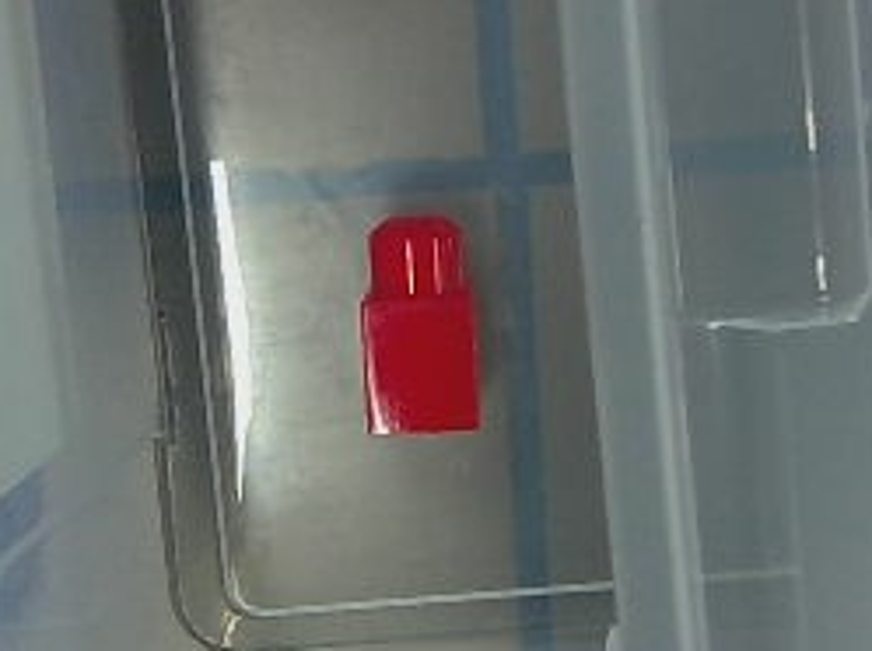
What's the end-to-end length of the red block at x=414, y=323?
5.8 cm
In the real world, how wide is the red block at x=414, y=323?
3.0 cm
